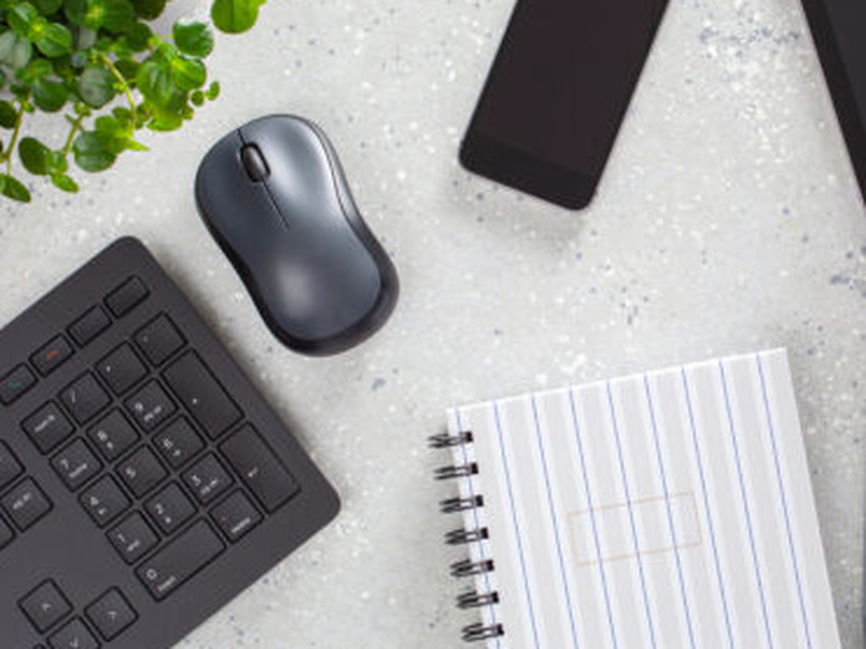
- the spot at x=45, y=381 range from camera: 86 cm
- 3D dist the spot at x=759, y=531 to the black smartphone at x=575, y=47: 22 cm
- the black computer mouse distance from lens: 84 cm
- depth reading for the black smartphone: 87 cm
